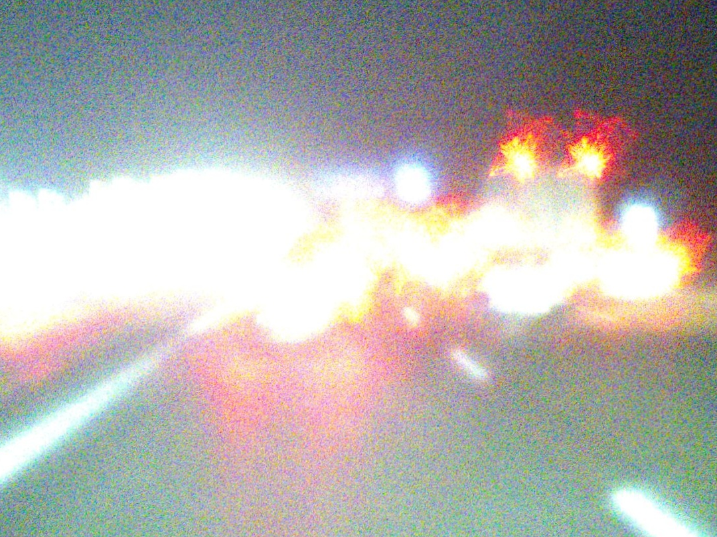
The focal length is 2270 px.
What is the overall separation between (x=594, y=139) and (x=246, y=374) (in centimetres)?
4529

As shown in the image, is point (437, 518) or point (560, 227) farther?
point (560, 227)

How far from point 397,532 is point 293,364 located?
1700 centimetres

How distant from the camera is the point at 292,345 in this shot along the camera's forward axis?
95.3 feet

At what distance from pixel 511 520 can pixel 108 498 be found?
2.37 m

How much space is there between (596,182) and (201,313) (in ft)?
149

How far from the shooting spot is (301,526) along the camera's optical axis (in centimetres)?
1238

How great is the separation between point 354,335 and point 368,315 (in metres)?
0.31

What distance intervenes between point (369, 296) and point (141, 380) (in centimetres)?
493

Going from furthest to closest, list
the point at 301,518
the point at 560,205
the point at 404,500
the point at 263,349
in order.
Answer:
the point at 560,205 → the point at 263,349 → the point at 404,500 → the point at 301,518

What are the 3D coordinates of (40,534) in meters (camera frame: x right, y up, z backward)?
(-1.68, -1.40, -12.04)

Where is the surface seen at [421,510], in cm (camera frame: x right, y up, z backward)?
(37, -140, -1329)

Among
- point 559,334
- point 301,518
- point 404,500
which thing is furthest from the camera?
point 559,334

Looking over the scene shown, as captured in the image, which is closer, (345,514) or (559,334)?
(345,514)

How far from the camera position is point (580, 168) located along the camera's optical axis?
2888 inches

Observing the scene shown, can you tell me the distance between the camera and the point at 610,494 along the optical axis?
13855 millimetres

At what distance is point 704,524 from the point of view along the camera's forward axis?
38.6ft

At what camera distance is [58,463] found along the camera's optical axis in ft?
51.8

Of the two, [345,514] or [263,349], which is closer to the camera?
[345,514]

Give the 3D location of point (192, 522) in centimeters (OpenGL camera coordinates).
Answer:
(-92, -141, -1264)

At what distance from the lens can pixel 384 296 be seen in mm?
29137

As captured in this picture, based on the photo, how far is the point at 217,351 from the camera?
95.3 feet

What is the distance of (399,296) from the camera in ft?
95.8
